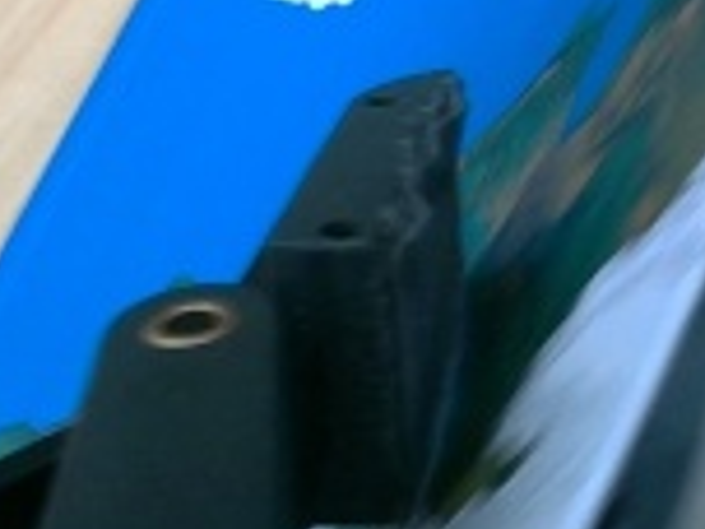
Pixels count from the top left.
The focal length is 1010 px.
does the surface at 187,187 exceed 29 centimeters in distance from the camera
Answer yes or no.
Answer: No.
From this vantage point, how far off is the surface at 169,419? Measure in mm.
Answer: About 70 millimeters from the camera.
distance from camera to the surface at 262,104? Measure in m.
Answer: Close to 0.187 meters.
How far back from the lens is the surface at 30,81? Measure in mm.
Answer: Approximately 259 millimeters.
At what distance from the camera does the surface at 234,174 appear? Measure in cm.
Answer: I'd say 18.4 centimeters.
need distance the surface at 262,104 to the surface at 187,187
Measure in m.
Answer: It comes to 0.019 meters.
